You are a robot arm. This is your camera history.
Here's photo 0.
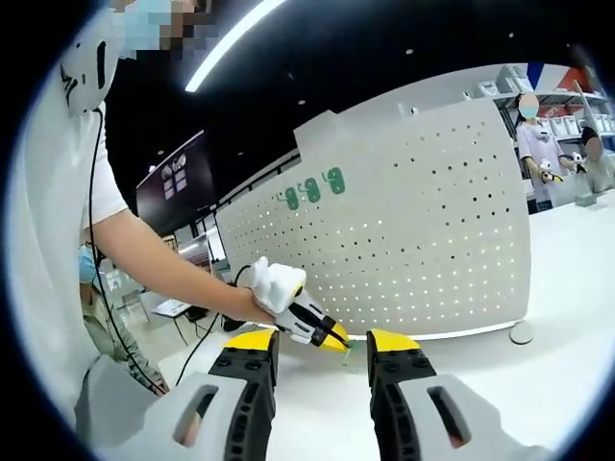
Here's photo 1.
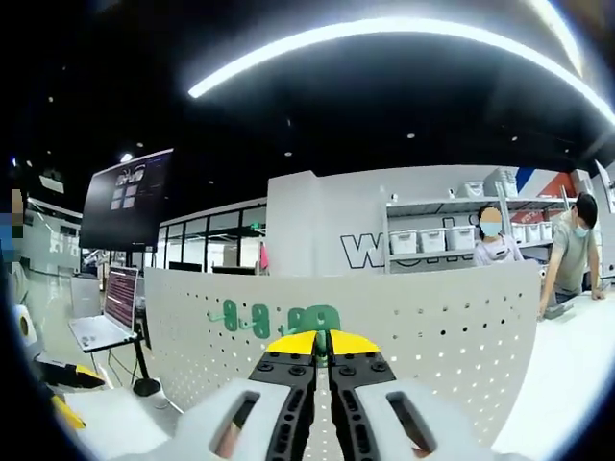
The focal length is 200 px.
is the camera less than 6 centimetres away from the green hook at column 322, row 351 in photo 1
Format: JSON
{"value": false}
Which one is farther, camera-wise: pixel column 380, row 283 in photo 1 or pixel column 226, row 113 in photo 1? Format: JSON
{"value": "pixel column 226, row 113 in photo 1"}
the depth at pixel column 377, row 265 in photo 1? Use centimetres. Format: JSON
{"value_cm": 252.6}
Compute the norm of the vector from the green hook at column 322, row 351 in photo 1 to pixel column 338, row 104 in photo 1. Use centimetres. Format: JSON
{"value_cm": 224.7}
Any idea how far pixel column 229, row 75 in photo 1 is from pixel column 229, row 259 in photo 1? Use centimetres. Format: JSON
{"value_cm": 351.2}
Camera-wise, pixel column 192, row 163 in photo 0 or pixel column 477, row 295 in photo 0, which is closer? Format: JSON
{"value": "pixel column 477, row 295 in photo 0"}
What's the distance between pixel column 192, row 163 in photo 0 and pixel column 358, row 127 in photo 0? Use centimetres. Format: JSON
{"value_cm": 256.2}
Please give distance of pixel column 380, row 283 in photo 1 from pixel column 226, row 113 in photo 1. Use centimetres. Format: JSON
{"value_cm": 243.5}
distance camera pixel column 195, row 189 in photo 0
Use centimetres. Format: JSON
{"value_cm": 68.5}
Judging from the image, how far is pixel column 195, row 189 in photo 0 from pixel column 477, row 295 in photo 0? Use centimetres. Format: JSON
{"value_cm": 90.7}
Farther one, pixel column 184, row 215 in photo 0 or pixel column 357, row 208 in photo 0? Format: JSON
{"value": "pixel column 184, row 215 in photo 0"}
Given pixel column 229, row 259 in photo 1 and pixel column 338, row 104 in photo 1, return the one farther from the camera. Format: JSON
{"value": "pixel column 229, row 259 in photo 1"}
